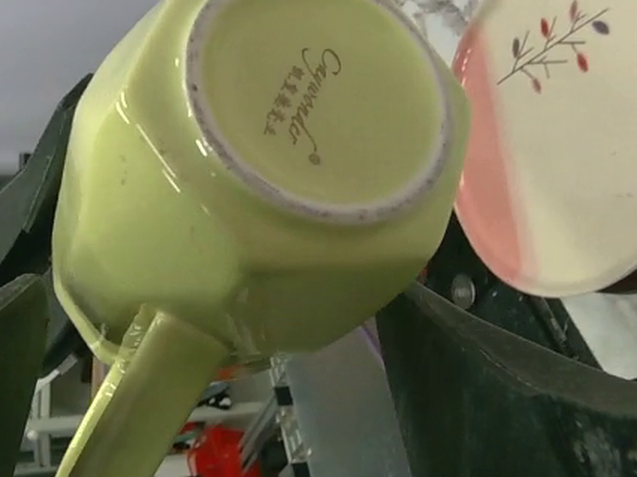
Straight-line range from the fingertips to the mug: 6.9 cm.
